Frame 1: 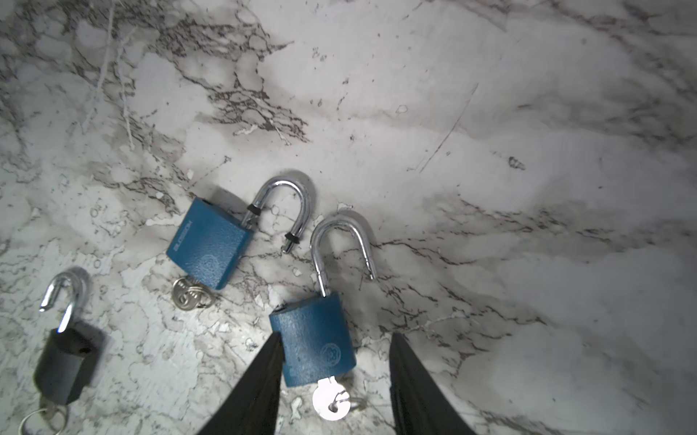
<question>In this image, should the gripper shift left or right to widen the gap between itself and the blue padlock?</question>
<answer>right</answer>
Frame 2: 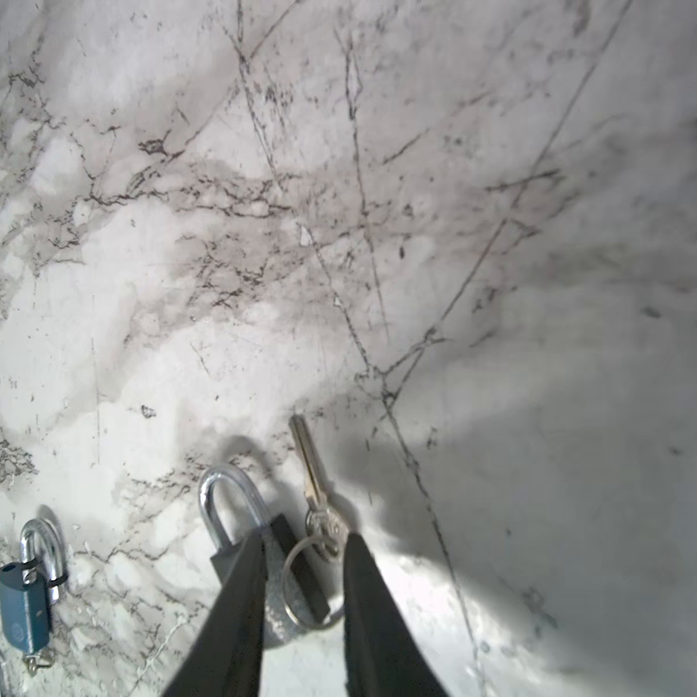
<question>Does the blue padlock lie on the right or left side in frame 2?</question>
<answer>left</answer>
